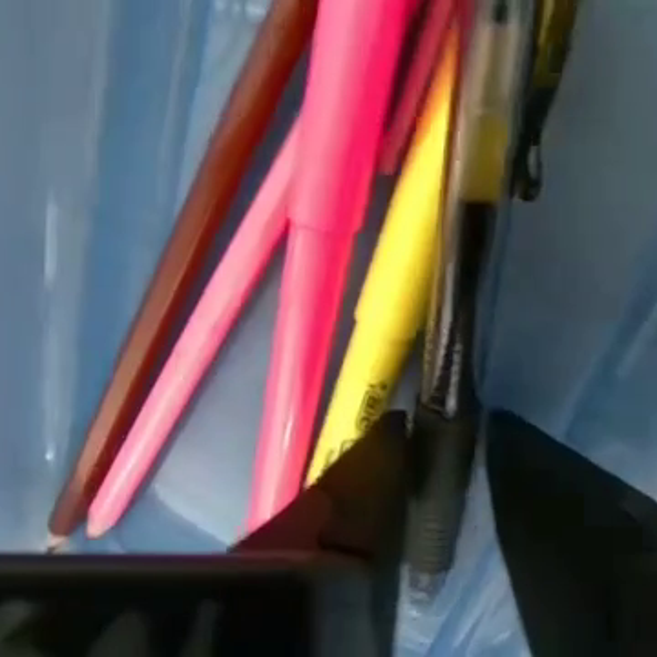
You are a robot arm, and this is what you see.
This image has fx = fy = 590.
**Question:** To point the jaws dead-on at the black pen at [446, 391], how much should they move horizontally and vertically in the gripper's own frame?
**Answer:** left 0.2 centimetres; up 1.4 centimetres

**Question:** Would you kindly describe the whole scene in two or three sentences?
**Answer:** Several pens, markers and pencil-like items lie loosely together on a bluish, slightly shiny surface. A dark gripper reaches in from the bottom of the photo, with a pen that has a ribbed grip between its jaws.

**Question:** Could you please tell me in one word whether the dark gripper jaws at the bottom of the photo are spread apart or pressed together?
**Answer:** Apart

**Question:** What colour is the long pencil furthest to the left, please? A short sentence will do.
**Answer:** The pencil furthest to the left is brown.

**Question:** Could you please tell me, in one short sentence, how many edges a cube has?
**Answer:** A cube has twelve edges.

